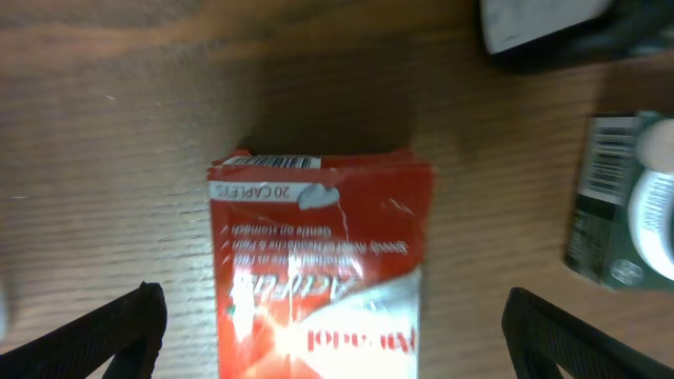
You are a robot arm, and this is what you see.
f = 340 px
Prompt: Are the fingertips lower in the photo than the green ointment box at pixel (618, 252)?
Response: Yes.

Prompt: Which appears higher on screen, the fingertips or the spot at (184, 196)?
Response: In the shot, the spot at (184, 196) appears higher than the fingertips.

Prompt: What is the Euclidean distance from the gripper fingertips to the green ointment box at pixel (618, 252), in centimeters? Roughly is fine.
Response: It measures 10 cm.

